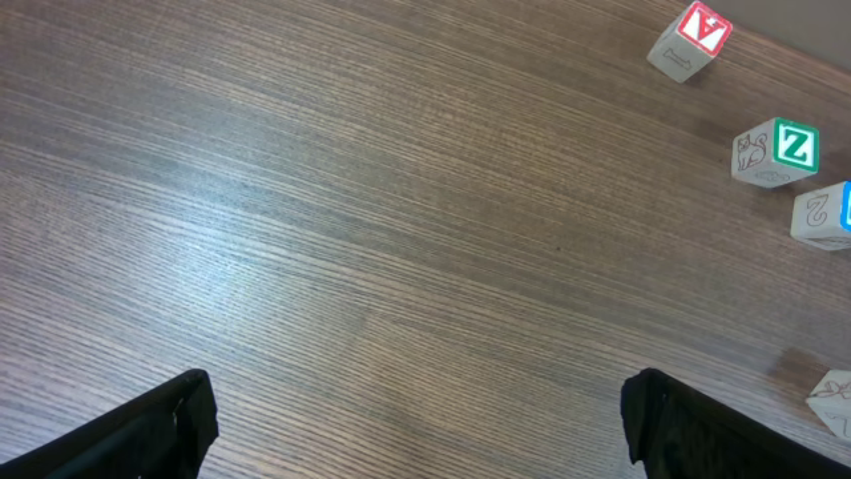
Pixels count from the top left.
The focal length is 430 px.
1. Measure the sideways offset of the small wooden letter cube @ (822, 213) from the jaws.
From here, 24.3 cm to the right.
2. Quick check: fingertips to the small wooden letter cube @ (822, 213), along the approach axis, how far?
The small wooden letter cube @ (822, 213): 17.2 cm.
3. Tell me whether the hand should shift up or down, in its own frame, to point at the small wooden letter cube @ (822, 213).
Move the gripper down.
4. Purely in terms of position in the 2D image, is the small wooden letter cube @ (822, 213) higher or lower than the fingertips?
In the 2D image, the small wooden letter cube @ (822, 213) appears higher than the fingertips.
